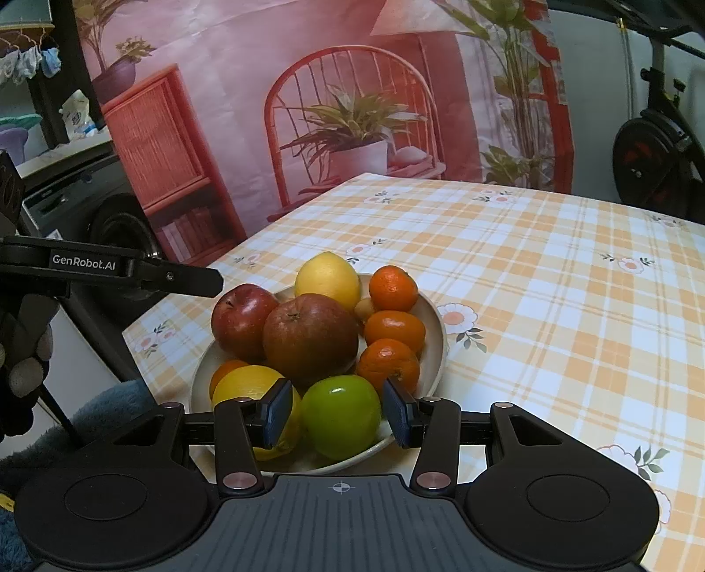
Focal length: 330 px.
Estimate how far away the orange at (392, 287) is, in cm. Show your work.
Real size ≈ 3.7 cm
Edges: (368, 286), (417, 289)
Size in the image = √((417 - 368)² + (289 - 286)²) = 49 px
Distance = focal length · real size / size in the image = 330 · 3.7 / 49 = 24.9 cm
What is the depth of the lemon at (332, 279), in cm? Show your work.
Real size ≈ 5.2 cm
Edges: (299, 270), (359, 287)
Size in the image = √((359 - 299)² + (287 - 270)²) = 62 px
Distance = focal length · real size / size in the image = 330 · 5.2 / 62 = 27.7 cm
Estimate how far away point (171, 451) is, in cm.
6.3
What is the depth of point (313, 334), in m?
0.203
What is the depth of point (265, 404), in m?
0.105
